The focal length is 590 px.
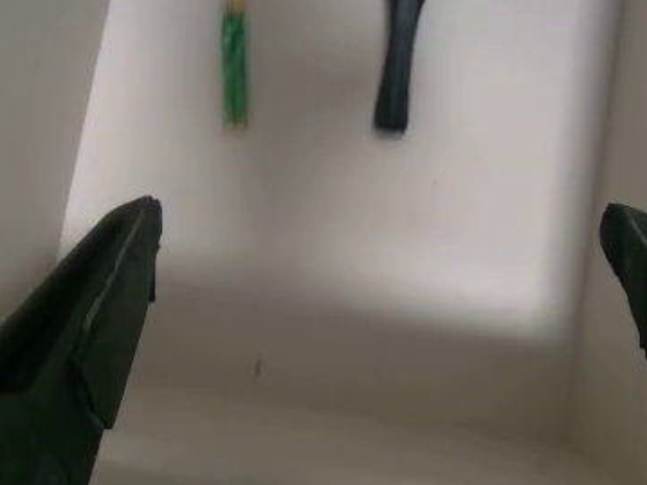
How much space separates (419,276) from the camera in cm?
35.0

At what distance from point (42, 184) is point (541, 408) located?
31.9cm

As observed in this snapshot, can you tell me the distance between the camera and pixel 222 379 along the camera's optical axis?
35.3 cm

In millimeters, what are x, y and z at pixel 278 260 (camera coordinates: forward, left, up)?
(354, 27, -11)

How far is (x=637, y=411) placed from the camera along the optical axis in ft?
0.93

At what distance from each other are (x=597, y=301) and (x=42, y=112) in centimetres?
32.7

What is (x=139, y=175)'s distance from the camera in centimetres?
35.3

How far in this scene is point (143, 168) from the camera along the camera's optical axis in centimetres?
35.2

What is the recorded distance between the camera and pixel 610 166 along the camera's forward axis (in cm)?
34.2

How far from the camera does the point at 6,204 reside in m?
0.30

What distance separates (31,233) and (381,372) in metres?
0.21

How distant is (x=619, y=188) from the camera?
330mm

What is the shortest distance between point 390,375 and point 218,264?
0.399ft

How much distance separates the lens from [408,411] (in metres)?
0.36

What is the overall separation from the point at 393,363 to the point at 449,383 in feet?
0.12

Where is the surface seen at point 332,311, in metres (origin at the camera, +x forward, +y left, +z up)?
(0.358, -0.006, -0.041)

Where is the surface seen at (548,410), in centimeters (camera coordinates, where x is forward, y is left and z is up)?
(35.6, -13.7, -10.2)
